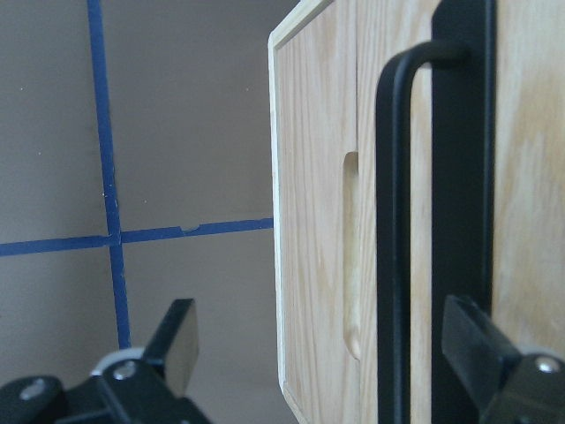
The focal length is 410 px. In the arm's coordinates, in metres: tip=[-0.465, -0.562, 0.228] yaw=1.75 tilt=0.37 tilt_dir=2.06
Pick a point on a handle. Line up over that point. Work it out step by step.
Handle: at (393, 265)
Going straight down, the gripper lands at: (223, 232)
Offset right in the image ~ 0.015 m
Offset up in the image ~ 0.022 m (as if seen from straight overhead; perspective puts the point's pixel below the landing spot)
Image right, in the arm's axes = (cos(yaw), sin(yaw)) = (cos(1.75), sin(1.75)) = (-0.178, 0.984)
Image up, in the arm's axes = (-sin(yaw), cos(yaw)) = (-0.984, -0.178)
Move = offset right * image right + offset up * image up = 0.015 * (-0.178, 0.984) + 0.022 * (-0.984, -0.178) = (-0.024, 0.011) m
Target = tip + move = (-0.465, -0.562) + (-0.024, 0.011) = (-0.489, -0.551) m
Distance to move = sqrt((-0.024)**2 + 0.011**2) = 0.026 m
Lined up before the move (within 0.02 m)? 0.026 >= 0.02, so no
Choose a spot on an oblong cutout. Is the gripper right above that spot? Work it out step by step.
Oblong cutout: at (350, 256)
Going straight down, the gripper lands at: (223, 232)
Offset right in the image ~ 0.053 m
Offset up in the image ~ 0.002 m
Image right, in the arm's axes = (cos(yaw), sin(yaw)) = (cos(1.75), sin(1.75)) = (-0.178, 0.984)
Image up, in the arm's axes = (-sin(yaw), cos(yaw)) = (-0.984, -0.178)
Move = offset right * image right + offset up * image up = 0.053 * (-0.178, 0.984) + 0.002 * (-0.984, -0.178) = (-0.011, 0.052) m
Target = tip + move = (-0.465, -0.562) + (-0.011, 0.052) = (-0.476, -0.510) m
Distance to move = sqrt((-0.011)**2 + 0.052**2) = 0.053 m
Lined up (within 0.02 m)? 0.053 >= 0.02, so no
